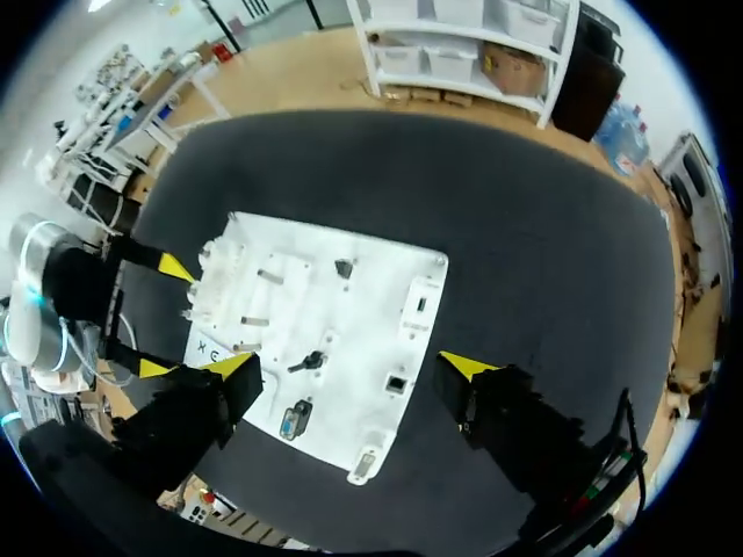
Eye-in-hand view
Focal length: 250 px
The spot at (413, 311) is 0.026 metres above the table.
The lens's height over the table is 0.243 metres.
